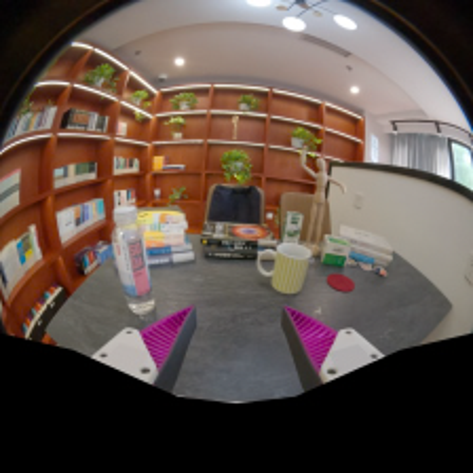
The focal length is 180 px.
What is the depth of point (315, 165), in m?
2.357
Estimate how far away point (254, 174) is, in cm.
236.0
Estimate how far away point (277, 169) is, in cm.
243.4
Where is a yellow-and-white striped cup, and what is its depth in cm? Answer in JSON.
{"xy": [292, 265], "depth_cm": 37.6}
